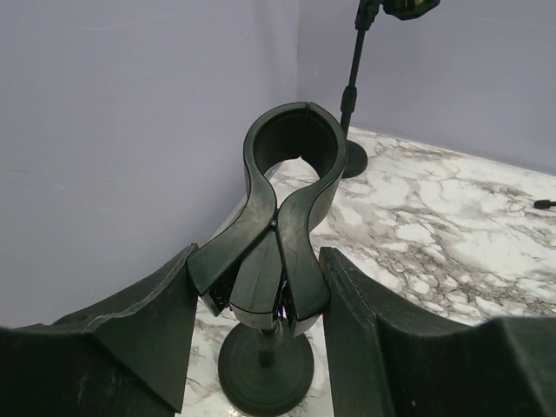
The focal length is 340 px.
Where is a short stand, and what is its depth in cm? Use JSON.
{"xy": [265, 367], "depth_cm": 38.5}
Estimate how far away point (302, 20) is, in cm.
65.4
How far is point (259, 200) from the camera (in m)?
0.136
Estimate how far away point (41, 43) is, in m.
0.252
